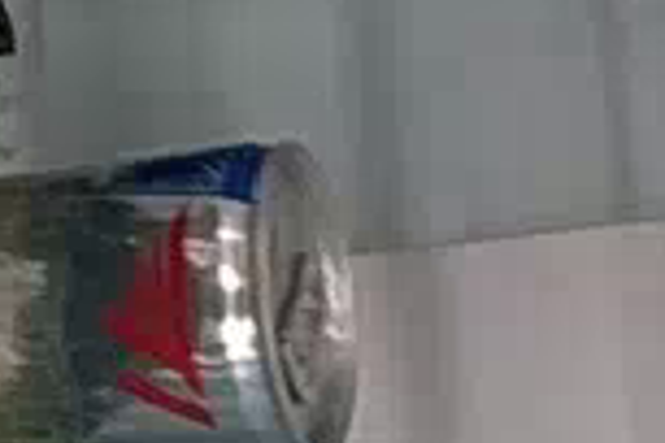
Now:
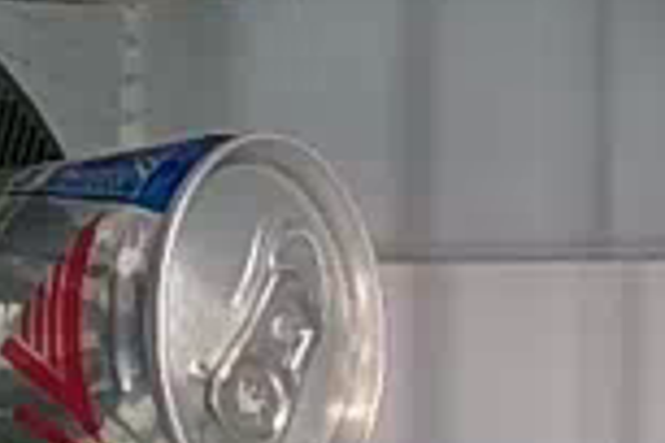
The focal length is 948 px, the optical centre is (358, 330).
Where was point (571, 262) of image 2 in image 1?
[596, 229]
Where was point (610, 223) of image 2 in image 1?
[634, 172]
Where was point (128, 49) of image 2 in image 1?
hidden
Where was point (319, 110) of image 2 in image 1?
[246, 76]
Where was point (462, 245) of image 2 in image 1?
[448, 227]
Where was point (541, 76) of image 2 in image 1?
[526, 0]
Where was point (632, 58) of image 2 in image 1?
out of view
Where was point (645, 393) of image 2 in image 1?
out of view
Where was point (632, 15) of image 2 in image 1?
out of view
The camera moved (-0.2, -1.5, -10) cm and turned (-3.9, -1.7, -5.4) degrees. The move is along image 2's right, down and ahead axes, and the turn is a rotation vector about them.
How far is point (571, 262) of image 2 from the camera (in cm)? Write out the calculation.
In image 1: (596, 229)
Lens distortion: small
Without the rotation = (596, 229) rotated by (3.9, 1.7, 5.4) degrees = (640, 187)
Disparity in y = 187 - 262 = -75 px
Pixels from centre = 187 - 330 = -143 px
Depth = (focal length * move down - pixels from centre * move ahead) / disparity = (948 * (-1.5) - (-143) * (-10)) / (-75) = (-1422 - 1430) / (-75) = -2852 / (-75) = 38.0 cm
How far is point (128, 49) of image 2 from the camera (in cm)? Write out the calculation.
In image 1: hidden, so can't triangulate
Depth by eye ~ 41.3 cm
